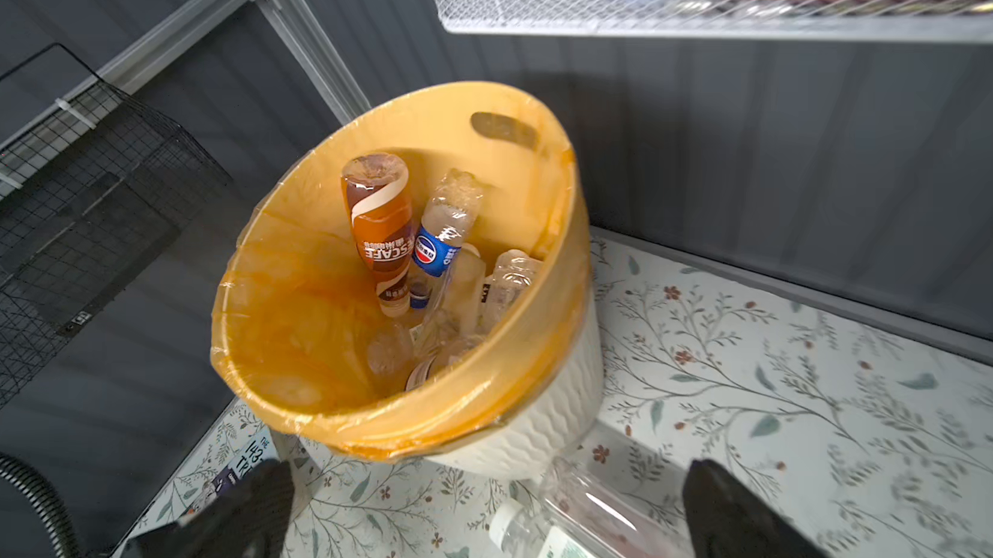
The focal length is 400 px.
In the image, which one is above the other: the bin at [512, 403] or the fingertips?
The bin at [512, 403]
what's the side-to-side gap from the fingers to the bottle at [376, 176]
Left by 0.104 metres
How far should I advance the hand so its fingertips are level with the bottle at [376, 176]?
0.278 metres
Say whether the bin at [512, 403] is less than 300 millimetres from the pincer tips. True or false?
True
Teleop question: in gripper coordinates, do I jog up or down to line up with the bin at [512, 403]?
Down
